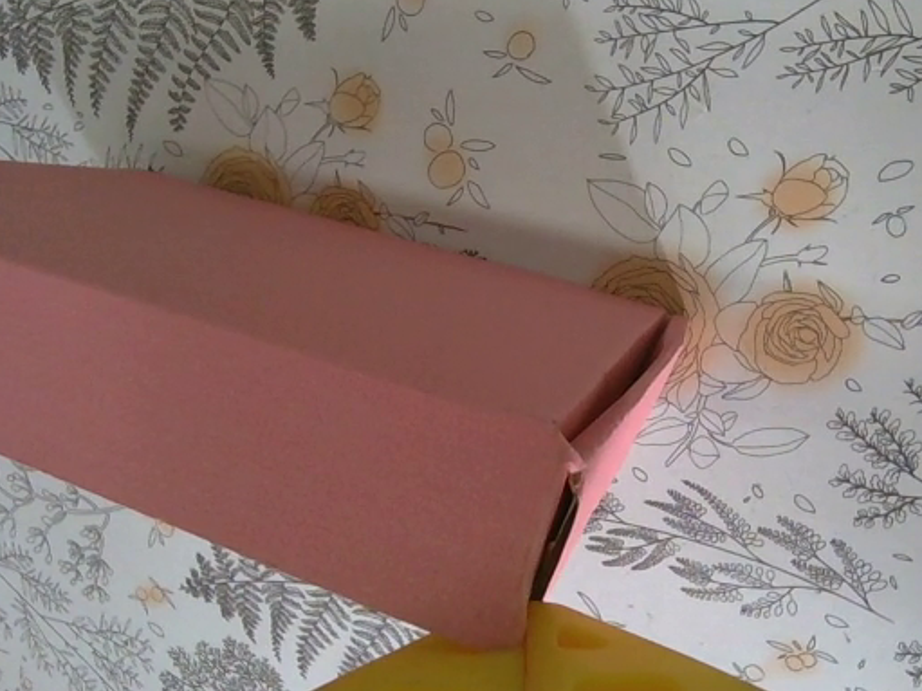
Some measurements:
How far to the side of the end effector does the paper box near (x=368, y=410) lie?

Just about 1.9 cm left.

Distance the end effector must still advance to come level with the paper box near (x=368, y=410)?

That'd be 0.6 cm.

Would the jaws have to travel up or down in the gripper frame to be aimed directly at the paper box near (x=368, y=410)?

It's up in the gripper's frame.

